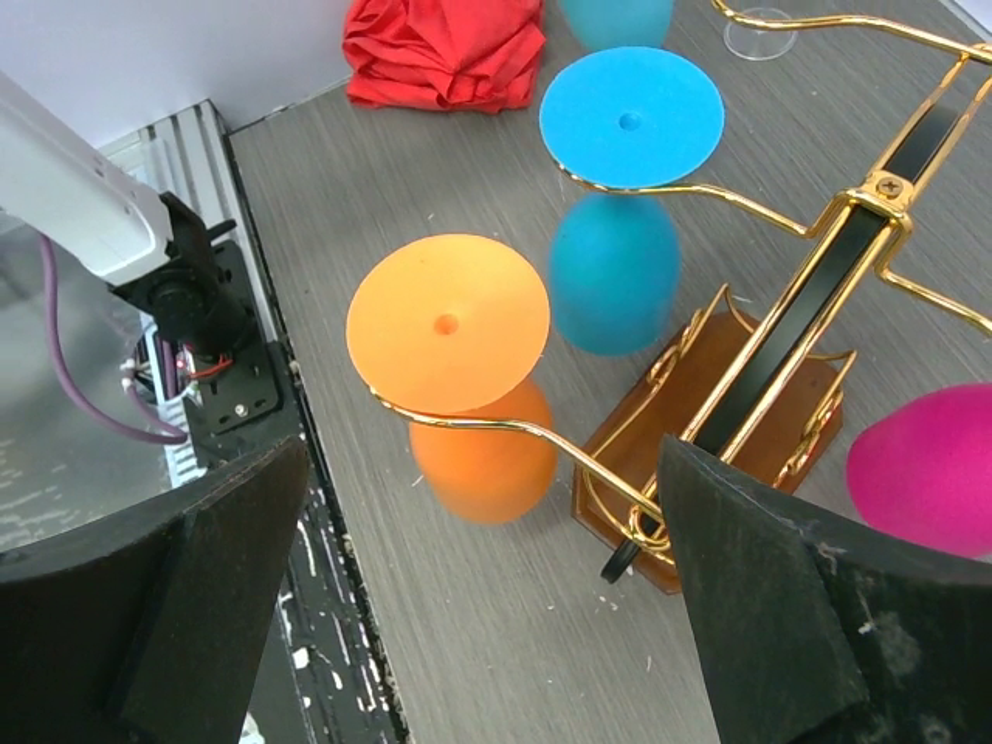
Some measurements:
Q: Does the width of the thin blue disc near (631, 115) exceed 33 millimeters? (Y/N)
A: Y.
